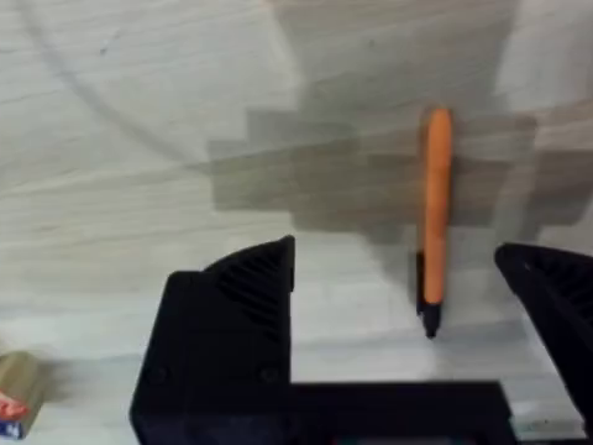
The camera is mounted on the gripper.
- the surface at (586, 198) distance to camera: 21.7 cm.
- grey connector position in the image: Not visible.
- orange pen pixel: (434, 241)
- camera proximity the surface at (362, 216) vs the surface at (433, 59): The surface at (433, 59).
